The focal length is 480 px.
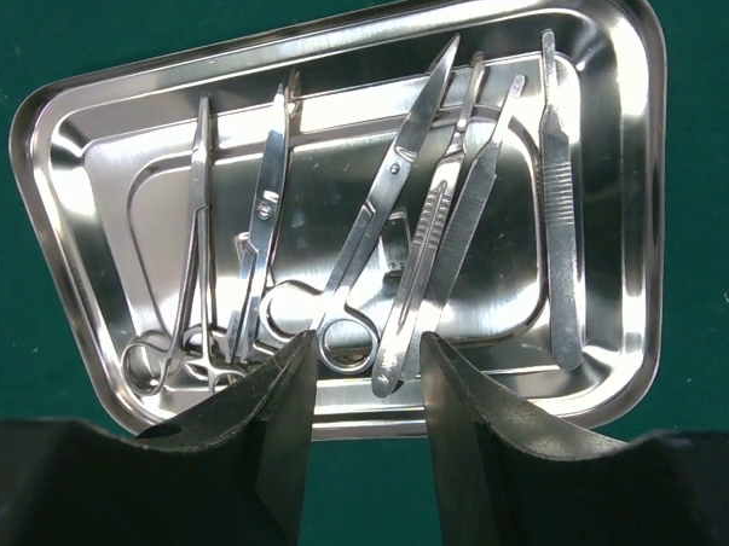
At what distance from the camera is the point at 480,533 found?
0.069 meters

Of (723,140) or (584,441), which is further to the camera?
(723,140)

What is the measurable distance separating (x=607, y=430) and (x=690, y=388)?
0.120 ft

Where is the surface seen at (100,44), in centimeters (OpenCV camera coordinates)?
(-10.5, -9.1, 19.1)

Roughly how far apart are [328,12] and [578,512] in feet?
0.577

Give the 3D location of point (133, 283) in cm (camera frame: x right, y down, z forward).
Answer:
(-10.6, 0.5, 21.8)

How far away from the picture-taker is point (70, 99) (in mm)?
198

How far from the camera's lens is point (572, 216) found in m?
0.174

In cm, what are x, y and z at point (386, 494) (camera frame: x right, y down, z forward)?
(1.1, 10.8, 22.8)

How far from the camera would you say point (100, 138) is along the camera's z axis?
0.201 metres

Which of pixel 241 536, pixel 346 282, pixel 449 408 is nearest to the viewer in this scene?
pixel 241 536

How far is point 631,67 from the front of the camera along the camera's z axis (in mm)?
156

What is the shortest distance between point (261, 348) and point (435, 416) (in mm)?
119

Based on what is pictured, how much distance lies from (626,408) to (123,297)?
0.739ft

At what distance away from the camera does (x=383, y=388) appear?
0.209 meters

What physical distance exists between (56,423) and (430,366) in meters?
0.101

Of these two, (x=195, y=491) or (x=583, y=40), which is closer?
(x=195, y=491)

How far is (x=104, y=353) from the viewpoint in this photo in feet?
0.761

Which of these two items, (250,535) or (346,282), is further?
(346,282)

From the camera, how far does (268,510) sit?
8.0 cm

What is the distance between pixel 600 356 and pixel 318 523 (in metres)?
0.162

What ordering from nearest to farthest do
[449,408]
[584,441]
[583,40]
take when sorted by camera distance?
[584,441] < [449,408] < [583,40]

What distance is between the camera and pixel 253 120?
0.187 m
